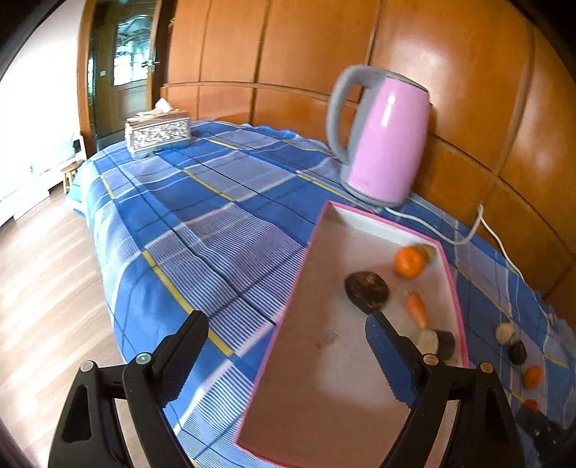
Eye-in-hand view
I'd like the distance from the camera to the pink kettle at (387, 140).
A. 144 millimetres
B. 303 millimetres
B. 303 millimetres

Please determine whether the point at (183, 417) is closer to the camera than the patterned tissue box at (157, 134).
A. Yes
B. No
A. Yes

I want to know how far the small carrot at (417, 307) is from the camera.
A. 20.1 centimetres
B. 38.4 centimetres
A. 20.1 centimetres

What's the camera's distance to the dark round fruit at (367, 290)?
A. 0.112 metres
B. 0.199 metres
B. 0.199 metres

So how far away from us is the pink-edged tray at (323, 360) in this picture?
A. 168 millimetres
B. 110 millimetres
A. 168 millimetres

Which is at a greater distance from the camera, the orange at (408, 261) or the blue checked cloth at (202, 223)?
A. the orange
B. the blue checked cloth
B. the blue checked cloth

